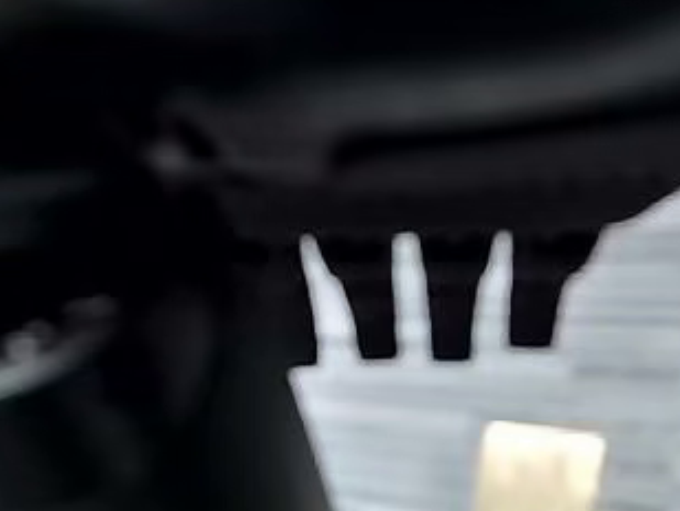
From where the picture was taken, point (496, 225) is about 2.9 inches away.
In camera coordinates, point (27, 485) has a depth of 2.3 inches.
From the look of it, point (626, 216) is 2.8 inches from the camera.
Seen from the camera, point (597, 371) lies at a depth of 25.1 inches.
Looking through the camera, point (229, 406) is about 2.5 inches away.
In camera coordinates, point (522, 214) has a depth of 2.8 inches.
The distance separating point (306, 487) and point (522, 214) is roughly 1.5 inches.
From the look of it, point (306, 487) is 2.9 inches from the camera.
